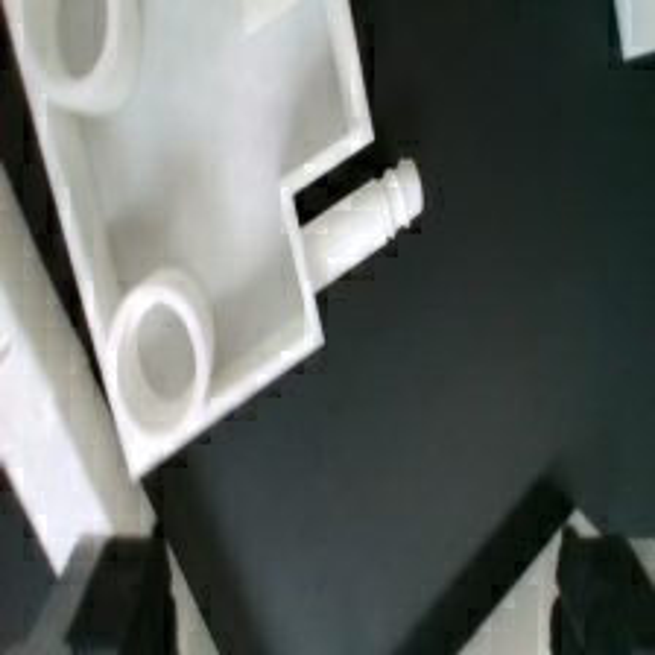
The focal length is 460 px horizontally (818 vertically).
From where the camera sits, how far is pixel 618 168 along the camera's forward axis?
20.4 centimetres

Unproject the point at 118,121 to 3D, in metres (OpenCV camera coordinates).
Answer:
(-0.080, -0.042, 0.173)

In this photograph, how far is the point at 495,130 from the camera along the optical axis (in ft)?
0.640

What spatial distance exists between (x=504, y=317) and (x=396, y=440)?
57mm

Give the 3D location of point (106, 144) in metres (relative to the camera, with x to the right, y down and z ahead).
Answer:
(-0.084, -0.037, 0.173)

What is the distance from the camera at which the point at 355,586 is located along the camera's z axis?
20.6 centimetres

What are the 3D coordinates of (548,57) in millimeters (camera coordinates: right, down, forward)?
(91, -63, 195)

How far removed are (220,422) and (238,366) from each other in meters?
0.022

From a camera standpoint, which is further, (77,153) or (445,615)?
(445,615)

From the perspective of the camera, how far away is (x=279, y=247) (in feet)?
0.608

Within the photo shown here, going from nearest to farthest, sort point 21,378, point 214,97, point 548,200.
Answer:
point 21,378, point 214,97, point 548,200

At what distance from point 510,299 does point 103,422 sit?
0.555 feet

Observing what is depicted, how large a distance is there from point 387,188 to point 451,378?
61mm

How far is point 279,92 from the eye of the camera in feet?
0.591

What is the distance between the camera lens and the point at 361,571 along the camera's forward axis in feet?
0.676

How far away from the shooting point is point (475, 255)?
0.199 metres

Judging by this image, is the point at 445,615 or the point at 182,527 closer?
the point at 182,527

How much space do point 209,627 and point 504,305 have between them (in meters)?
0.150

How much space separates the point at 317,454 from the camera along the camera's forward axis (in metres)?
0.198

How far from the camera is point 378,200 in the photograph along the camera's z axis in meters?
0.173

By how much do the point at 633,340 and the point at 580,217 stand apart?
43 mm

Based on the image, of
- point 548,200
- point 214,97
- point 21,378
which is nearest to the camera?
point 21,378

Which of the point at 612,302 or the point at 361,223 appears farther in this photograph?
the point at 612,302
